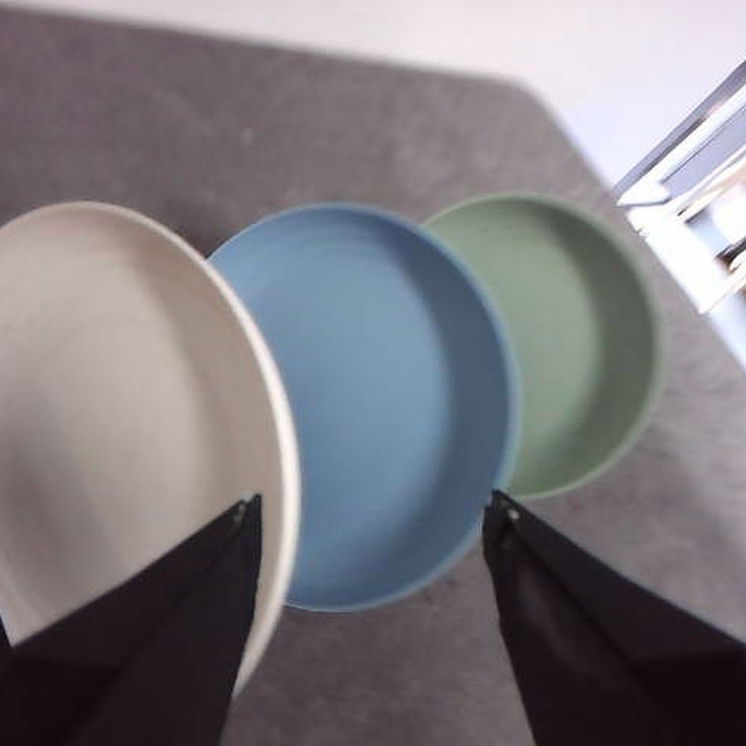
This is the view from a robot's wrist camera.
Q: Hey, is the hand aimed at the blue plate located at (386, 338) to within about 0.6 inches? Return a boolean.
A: false
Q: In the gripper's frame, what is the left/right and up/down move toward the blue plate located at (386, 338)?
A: right by 0.2 inches and down by 1.5 inches
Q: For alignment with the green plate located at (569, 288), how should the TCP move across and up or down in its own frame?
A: right by 5.0 inches and down by 1.4 inches
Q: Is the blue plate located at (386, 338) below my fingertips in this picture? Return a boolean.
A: false
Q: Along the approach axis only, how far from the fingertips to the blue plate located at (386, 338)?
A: 9.2 inches
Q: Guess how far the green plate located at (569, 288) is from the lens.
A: 18.0 inches
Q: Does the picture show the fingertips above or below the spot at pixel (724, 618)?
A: above
